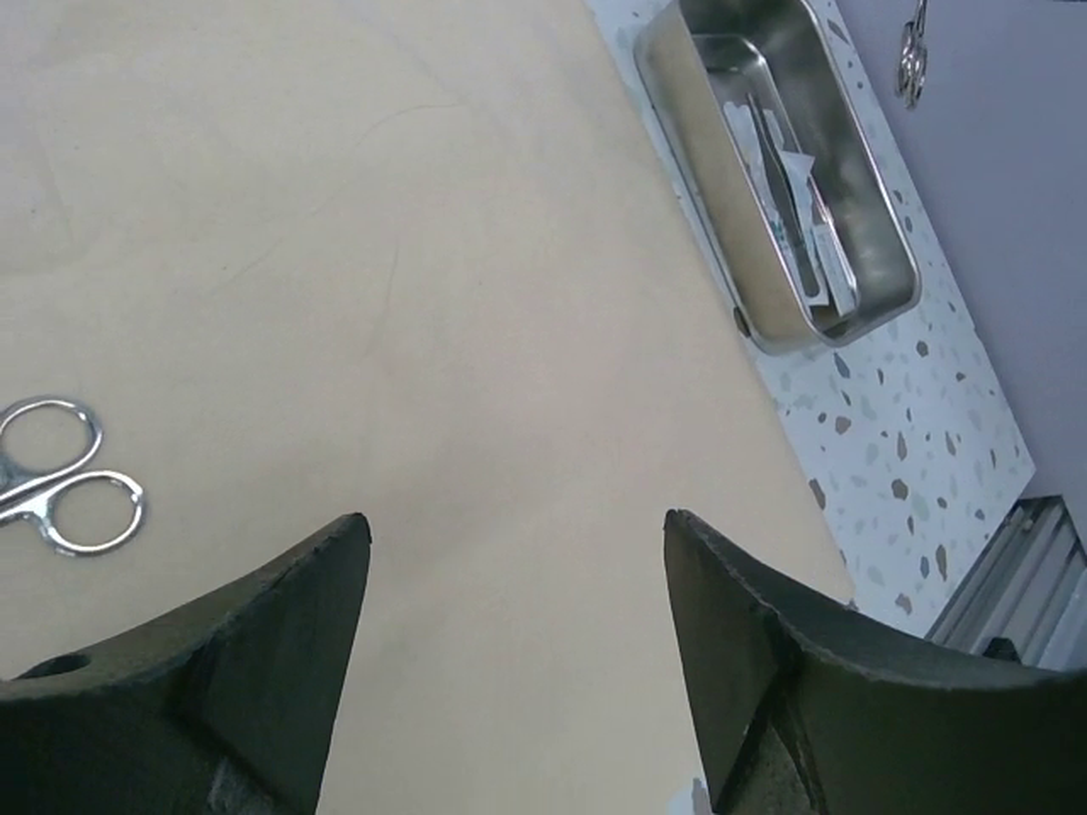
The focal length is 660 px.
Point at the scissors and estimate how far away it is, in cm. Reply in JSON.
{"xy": [31, 493], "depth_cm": 19.8}
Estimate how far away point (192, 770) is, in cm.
7.3
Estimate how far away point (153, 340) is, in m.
0.225
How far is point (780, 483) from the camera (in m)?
0.390
